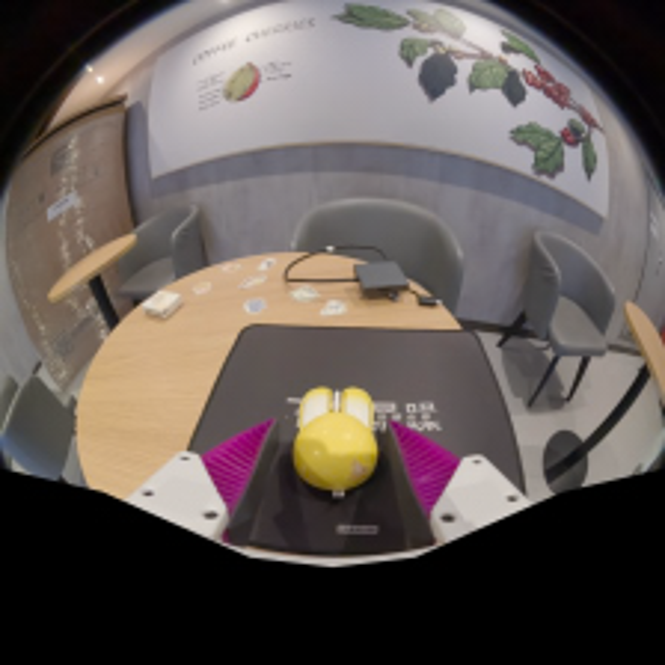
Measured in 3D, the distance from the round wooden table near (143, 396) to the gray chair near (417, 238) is 1053 mm.
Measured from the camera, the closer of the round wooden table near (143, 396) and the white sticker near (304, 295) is the round wooden table.
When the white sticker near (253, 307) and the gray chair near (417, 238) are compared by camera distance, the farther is the gray chair.
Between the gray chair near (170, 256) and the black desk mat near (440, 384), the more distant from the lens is the gray chair.
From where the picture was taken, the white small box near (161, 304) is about 350 mm away.
